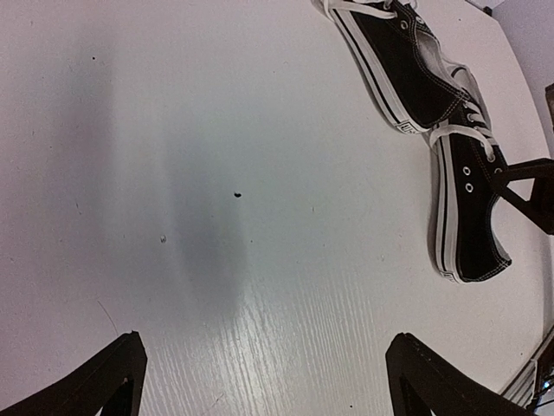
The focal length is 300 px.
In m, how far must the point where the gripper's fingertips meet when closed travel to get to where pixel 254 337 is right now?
0.104

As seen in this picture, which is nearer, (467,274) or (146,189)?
(146,189)

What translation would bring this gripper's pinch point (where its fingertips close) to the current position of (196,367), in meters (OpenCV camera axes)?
(-0.050, 0.058, 0.079)

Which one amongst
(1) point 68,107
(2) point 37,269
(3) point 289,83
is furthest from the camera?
(3) point 289,83

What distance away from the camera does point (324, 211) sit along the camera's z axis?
221mm

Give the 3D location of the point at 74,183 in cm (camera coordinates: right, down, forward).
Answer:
(-12.8, -1.3, 16.5)

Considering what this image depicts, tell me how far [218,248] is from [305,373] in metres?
0.116

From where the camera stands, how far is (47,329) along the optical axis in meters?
0.143

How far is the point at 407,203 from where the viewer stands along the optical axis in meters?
0.253

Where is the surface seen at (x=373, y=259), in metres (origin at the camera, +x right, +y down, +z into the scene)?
(0.086, 0.047, 0.231)

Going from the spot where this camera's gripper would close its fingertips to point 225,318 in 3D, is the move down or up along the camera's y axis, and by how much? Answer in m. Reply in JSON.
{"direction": "down", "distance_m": 0.025}

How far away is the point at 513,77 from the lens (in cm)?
43.0

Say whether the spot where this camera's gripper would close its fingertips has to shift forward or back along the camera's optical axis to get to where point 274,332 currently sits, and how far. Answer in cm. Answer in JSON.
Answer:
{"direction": "forward", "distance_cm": 10.1}

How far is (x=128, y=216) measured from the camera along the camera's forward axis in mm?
174

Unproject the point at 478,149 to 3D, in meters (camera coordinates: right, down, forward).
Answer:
(0.205, -0.052, 0.236)

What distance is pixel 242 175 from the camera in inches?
8.05

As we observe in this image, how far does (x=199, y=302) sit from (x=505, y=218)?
1.314 feet

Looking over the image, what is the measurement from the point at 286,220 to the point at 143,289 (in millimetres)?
109

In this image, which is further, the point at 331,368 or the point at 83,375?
the point at 331,368

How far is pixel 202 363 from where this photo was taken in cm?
17.4

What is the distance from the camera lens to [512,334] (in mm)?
302

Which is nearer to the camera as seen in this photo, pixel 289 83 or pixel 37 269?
pixel 37 269

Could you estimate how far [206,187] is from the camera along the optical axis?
0.194m

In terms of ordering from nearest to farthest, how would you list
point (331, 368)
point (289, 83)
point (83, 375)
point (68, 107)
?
point (83, 375) < point (68, 107) < point (331, 368) < point (289, 83)

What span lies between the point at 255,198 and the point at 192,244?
0.176ft

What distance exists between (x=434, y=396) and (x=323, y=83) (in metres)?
0.240

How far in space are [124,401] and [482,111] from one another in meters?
0.363
